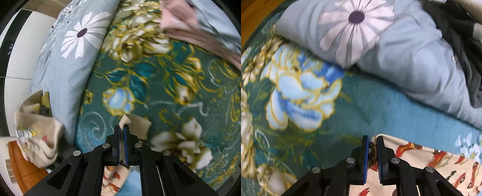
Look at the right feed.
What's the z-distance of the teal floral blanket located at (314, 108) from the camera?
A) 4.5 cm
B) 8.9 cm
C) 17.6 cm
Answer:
C)
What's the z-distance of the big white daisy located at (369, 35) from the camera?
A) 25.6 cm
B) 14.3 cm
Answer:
B)
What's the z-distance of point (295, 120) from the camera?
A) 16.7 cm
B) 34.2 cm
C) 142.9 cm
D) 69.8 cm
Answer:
A)
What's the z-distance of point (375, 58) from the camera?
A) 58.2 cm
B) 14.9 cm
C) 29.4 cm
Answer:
B)
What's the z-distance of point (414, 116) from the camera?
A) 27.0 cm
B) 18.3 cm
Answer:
B)
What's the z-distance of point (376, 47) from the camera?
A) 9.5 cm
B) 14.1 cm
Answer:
B)
